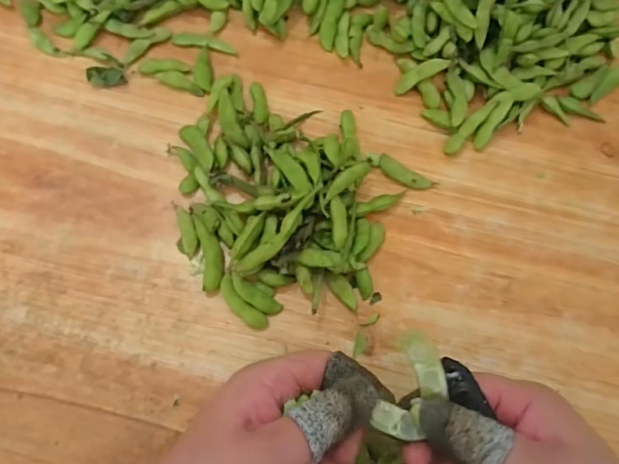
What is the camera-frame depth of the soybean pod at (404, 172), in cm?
33.6
